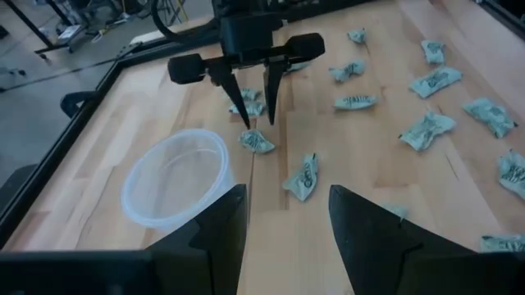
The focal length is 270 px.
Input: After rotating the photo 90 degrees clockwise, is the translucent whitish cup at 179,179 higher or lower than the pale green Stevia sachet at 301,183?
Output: higher
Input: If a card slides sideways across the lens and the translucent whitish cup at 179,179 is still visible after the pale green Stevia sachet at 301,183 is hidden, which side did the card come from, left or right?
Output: right
